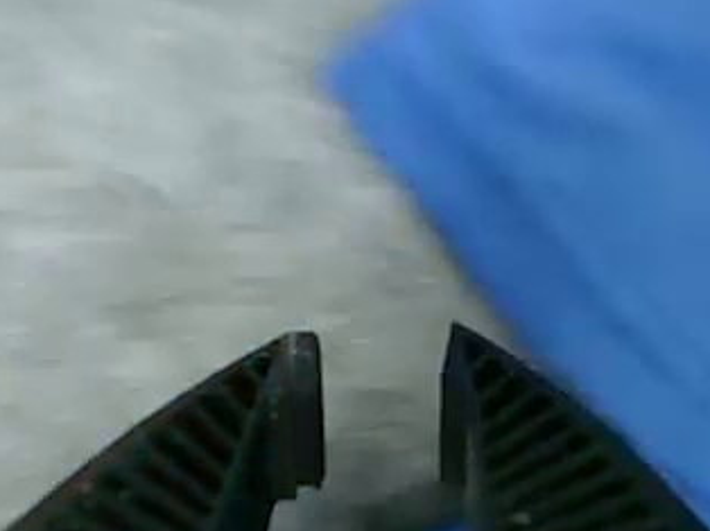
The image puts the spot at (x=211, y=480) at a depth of 10.6 cm.
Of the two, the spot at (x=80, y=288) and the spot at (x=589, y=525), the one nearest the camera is the spot at (x=589, y=525).
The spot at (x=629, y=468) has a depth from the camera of 10.2 cm.
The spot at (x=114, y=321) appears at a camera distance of 19.2 cm.
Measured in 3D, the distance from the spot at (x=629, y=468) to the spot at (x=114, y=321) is 11.6 cm.
